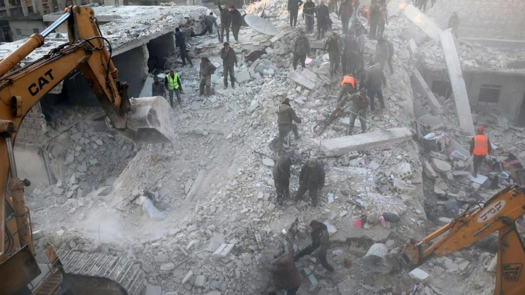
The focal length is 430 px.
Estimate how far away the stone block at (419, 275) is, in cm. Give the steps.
Edge pixels: (410, 271), (427, 280)
Actual span ≈ 35.4 cm
Span in the image = √((427 − 410)² + (280 − 271)²) = 19 px
Depth = focal length × actual span / span in the image = 430 × 35.4 / 19 = 801.2 cm
